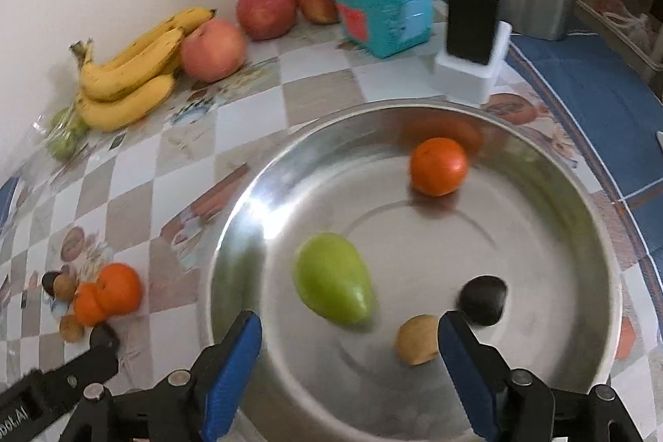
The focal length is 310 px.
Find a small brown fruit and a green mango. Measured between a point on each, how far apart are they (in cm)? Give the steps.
Small brown fruit: at (418, 336), depth ≈ 14.4 cm
Green mango: at (330, 274), depth ≈ 14.8 cm
Difference in the image plane ≈ 5.2 cm
Depth difference = 14.8 - 14.4 = 0.4 cm
Distance = √(difference in the image plane² + depth difference²) = √(5.2² + 0.4²) = 5.2 cm
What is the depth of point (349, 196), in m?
0.202
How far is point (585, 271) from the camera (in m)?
0.140
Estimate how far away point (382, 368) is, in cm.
15.8
